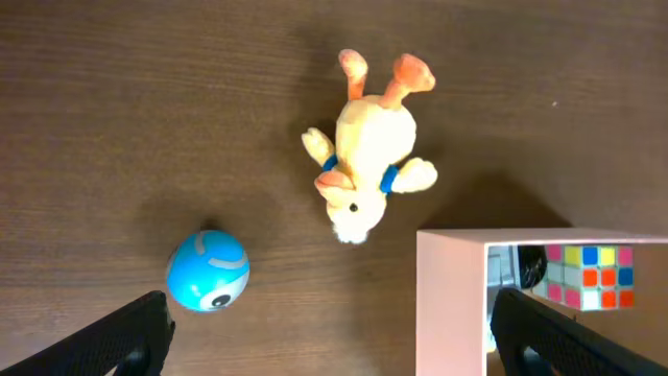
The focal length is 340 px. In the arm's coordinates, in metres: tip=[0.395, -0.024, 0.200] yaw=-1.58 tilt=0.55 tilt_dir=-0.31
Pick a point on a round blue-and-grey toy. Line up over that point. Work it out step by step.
Round blue-and-grey toy: pixel (207, 267)
Going straight down, the gripper lands at: (289, 241)
Offset right in the image ≈ -0.060 m
Offset up in the image ≈ -0.013 m
Image right, in the arm's axes = (cos(yaw), sin(yaw)) = (cos(-1.58), sin(-1.58)) = (-0.009, -1.000)
Image up, in the arm's axes = (-sin(yaw), cos(yaw)) = (1.000, -0.009)
Move = offset right × image right + offset up × image up = -0.060 × (-0.009, -1.000) + (-0.013) × (1.000, -0.009) = (-0.012, 0.060) m
Goal = tip + move = (0.395, -0.024) + (-0.012, 0.060) = (0.383, 0.036) m
Length of the move = √((-0.012)² + 0.060²) = 0.061 m
Lined up already (within 0.02 m)? 0.061 ≥ 0.02, so no
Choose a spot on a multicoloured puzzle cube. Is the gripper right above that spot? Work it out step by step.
Multicoloured puzzle cube: pixel (588, 280)
Going straight down, the gripper lands at: (289, 241)
Offset right in the image ≈ 0.256 m
Offset up in the image ≈ -0.030 m
Image right, in the arm's axes = (cos(yaw), sin(yaw)) = (cos(-1.58), sin(-1.58)) = (-0.009, -1.000)
Image up, in the arm's axes = (-sin(yaw), cos(yaw)) = (1.000, -0.009)
Move = offset right × image right + offset up × image up = 0.256 × (-0.009, -1.000) + (-0.030) × (1.000, -0.009) = (-0.032, -0.256) m
Goal = tip + move = (0.395, -0.024) + (-0.032, -0.256) = (0.363, -0.280) m
Length of the move = √((-0.032)² + (-0.256)²) = 0.258 m
Lined up (within 0.02 m)? 0.258 ≥ 0.02, so no
